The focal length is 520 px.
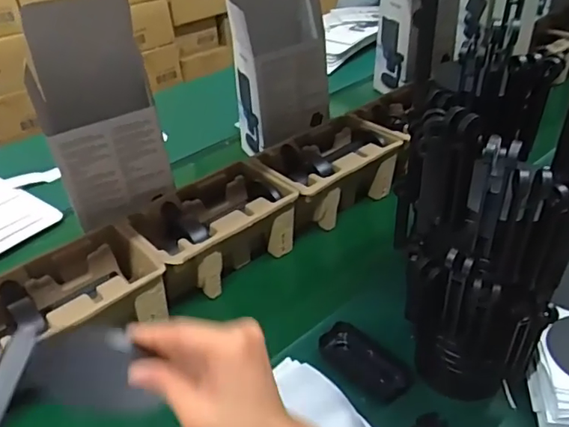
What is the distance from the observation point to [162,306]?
0.66 m

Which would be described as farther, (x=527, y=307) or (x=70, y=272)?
(x=70, y=272)

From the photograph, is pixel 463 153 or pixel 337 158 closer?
pixel 463 153

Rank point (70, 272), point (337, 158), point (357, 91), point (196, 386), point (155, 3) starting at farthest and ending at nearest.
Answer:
point (155, 3), point (357, 91), point (337, 158), point (70, 272), point (196, 386)

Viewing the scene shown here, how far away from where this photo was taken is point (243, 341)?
32.7cm

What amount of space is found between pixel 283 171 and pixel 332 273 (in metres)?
0.17

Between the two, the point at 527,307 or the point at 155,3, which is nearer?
the point at 527,307

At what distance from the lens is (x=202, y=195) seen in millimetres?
767

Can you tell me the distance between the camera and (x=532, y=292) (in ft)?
1.48

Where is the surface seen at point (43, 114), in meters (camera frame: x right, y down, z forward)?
(-0.321, -0.132, 0.695)

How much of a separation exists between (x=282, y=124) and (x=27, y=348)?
69.1 cm

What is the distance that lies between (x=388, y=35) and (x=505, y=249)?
0.92m

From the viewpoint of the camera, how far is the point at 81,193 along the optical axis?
722mm

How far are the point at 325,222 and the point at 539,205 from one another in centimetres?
45.5

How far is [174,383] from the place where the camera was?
343mm

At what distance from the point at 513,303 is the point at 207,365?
0.920 feet

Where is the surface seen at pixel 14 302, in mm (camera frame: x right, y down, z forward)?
(-318, 105, 616)

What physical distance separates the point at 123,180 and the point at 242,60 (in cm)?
32.3

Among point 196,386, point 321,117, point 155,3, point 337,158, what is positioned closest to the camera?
point 196,386

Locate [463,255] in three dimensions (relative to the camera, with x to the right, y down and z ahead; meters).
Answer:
(0.154, 0.036, 0.449)

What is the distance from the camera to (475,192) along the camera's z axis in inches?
16.93

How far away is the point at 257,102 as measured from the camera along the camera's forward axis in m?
0.93

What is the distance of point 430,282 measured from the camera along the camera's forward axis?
48.4cm
